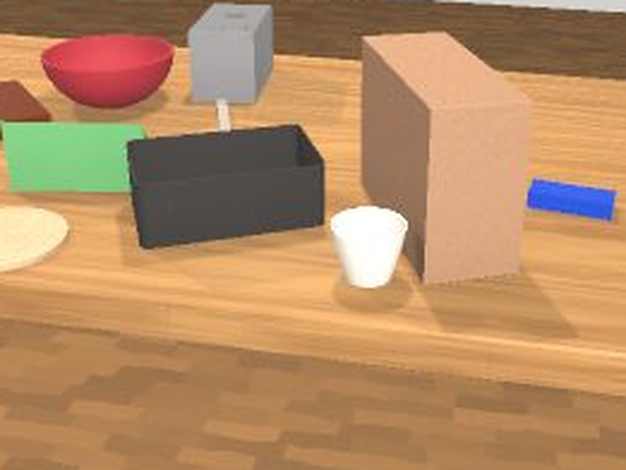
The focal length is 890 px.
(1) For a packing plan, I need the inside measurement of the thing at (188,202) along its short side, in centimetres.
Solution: ~8 cm
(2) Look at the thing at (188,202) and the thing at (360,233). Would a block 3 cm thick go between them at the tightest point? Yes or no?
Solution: yes
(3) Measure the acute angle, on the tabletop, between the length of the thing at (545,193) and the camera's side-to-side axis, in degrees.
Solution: ~22°
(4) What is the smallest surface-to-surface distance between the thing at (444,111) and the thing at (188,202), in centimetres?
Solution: ~4 cm
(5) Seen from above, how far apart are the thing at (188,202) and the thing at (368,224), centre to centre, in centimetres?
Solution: ~14 cm
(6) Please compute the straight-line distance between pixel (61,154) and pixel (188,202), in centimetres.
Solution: ~14 cm
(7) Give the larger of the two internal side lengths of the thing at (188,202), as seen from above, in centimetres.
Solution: ~13 cm
